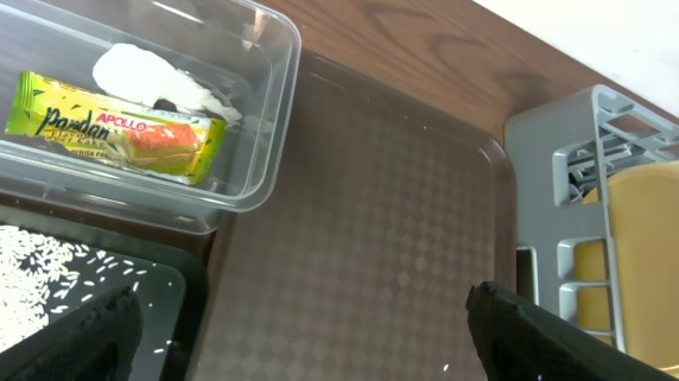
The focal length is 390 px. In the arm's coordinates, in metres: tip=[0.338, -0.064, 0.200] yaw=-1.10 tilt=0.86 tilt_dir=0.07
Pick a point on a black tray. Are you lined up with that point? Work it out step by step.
Black tray: pixel (176, 298)
Spot straight below the gripper: (183, 296)
Gap right in the picture ≈ -0.004 m
Gap up in the picture ≈ -0.002 m
Picture right, in the arm's axes = (cos(yaw), sin(yaw)) = (cos(-1.10), sin(-1.10)) = (0.454, -0.891)
Picture up, in the arm's axes = (-sin(yaw), cos(yaw)) = (0.891, 0.454)
Move = gap right × picture right + gap up × picture up = -0.004 × (0.454, -0.891) + (-0.002) × (0.891, 0.454) = (-0.004, 0.003) m
Goal = tip + move = (0.338, -0.064) + (-0.004, 0.003) = (0.334, -0.061) m
Distance to move = √((-0.004)² + 0.003²) = 0.005 m
Lined up (within 0.02 m)? 0.005 < 0.02, so yes
